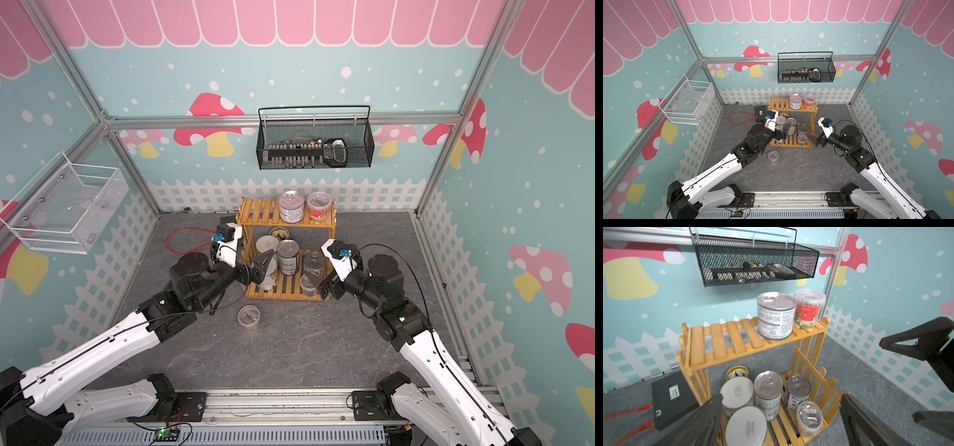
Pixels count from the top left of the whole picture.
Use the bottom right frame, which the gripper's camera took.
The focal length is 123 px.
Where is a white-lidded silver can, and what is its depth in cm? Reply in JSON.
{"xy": [746, 425], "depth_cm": 25.7}
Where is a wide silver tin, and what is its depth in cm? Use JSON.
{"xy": [775, 314], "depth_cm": 20.3}
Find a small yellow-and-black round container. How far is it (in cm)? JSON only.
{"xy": [737, 372], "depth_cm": 49.1}
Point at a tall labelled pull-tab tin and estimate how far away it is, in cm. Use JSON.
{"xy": [768, 386], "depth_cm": 31.6}
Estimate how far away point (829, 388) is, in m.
0.322
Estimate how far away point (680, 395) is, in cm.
38.4
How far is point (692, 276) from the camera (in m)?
0.407
